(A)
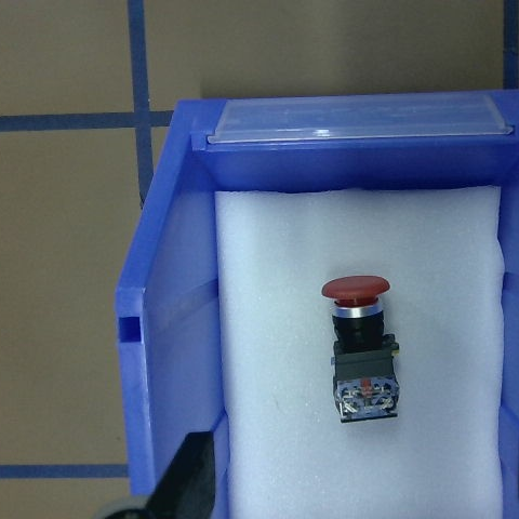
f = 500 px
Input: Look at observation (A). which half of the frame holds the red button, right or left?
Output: right
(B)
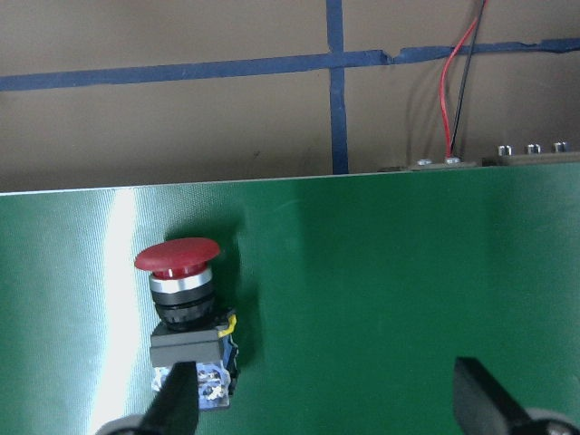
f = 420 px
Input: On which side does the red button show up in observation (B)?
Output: left
